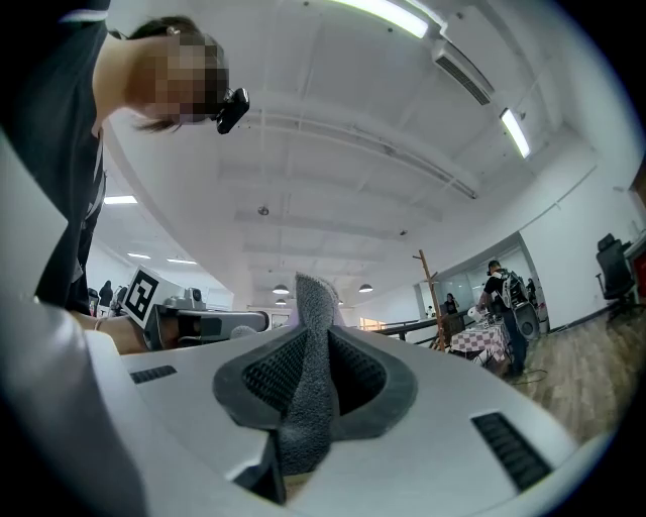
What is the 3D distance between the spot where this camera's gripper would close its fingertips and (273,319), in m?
8.55

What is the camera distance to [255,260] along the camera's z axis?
561.0 cm

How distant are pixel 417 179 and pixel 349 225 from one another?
2156 millimetres

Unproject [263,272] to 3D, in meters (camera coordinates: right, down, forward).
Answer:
(-2.321, 0.813, 6.214)

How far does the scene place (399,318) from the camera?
5248 mm

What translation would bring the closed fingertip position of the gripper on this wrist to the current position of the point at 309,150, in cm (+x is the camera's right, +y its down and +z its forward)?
(-15.5, -177.3, 219.4)

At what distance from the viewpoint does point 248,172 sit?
8.418 ft

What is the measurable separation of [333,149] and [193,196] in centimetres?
240.6

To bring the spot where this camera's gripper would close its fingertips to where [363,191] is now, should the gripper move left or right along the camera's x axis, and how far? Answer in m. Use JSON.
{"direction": "right", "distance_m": 0.994}

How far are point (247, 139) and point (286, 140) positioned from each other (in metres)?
0.62

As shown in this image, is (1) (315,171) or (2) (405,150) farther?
(1) (315,171)

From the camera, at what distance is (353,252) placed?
5.75m

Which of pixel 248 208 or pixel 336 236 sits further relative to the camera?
pixel 336 236

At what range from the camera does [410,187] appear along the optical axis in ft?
9.67

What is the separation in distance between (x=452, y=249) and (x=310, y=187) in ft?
13.18

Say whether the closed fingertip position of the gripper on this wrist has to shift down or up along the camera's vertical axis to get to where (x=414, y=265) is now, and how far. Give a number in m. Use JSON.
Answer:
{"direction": "down", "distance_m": 0.353}

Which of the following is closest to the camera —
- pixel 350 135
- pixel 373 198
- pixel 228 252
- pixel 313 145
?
pixel 350 135

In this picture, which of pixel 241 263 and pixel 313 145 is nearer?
pixel 313 145

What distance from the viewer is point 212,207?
261.2 cm

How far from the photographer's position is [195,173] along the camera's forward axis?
1783 mm

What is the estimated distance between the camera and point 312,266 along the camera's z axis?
21.066 feet

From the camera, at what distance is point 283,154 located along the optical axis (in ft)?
7.66

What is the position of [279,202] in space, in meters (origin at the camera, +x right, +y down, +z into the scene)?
(-0.932, -1.180, 3.419)

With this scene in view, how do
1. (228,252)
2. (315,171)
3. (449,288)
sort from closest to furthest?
(315,171)
(228,252)
(449,288)

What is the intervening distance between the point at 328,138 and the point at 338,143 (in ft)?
1.24

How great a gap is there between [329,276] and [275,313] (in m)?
3.52

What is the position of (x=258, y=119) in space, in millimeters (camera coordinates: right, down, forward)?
(-789, -1754, 1555)
